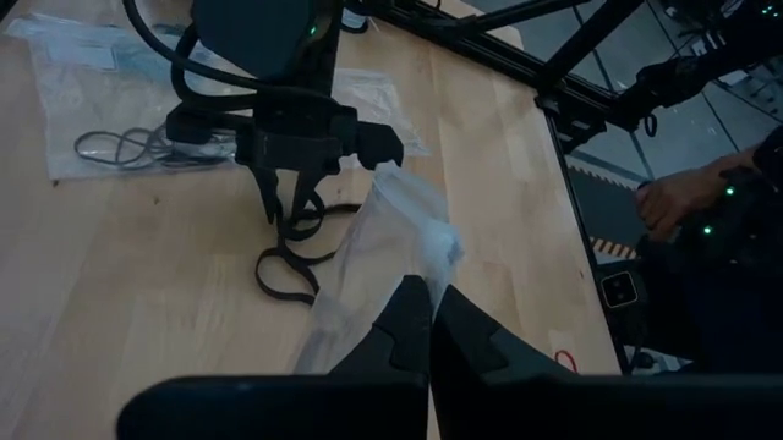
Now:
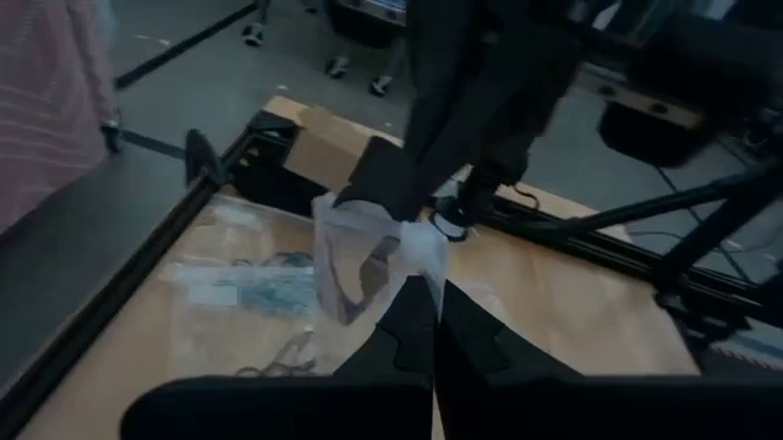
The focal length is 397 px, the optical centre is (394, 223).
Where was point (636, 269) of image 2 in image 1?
[524, 74]
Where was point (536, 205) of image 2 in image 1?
[437, 4]
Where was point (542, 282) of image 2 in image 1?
[437, 78]
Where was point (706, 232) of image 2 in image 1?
[586, 35]
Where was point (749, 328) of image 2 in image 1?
[605, 130]
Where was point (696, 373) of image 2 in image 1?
[555, 158]
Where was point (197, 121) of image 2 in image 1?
out of view
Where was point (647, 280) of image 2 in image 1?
[530, 85]
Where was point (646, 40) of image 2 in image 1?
moved
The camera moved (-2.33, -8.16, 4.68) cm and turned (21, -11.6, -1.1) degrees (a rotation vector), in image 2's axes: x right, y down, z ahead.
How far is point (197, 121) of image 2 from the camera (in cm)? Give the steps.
Match in image 1: out of view, so can't triangulate
Depth ≈ 182.2 cm
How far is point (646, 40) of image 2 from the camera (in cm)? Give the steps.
Match in image 1: it moved, so can't triangulate
Depth ≈ 14.3 cm
